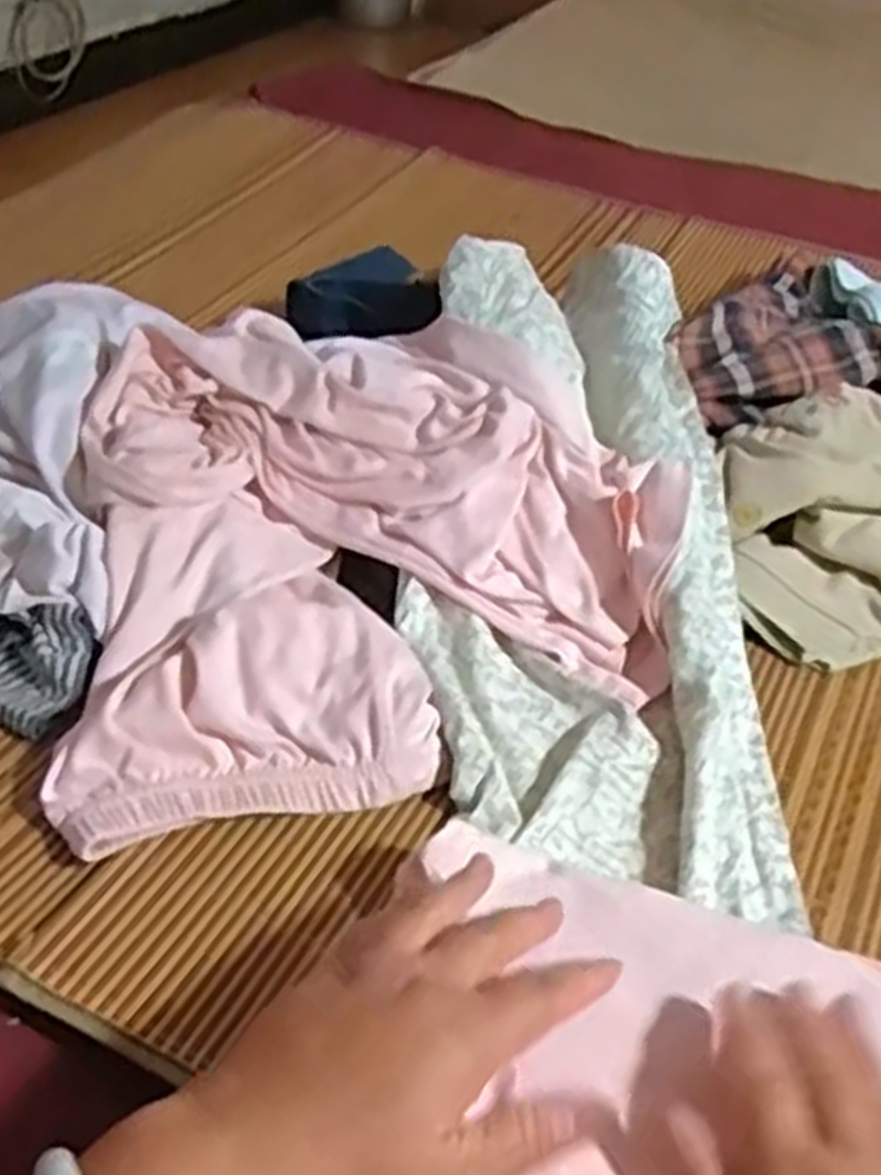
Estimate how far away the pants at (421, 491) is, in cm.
68.2
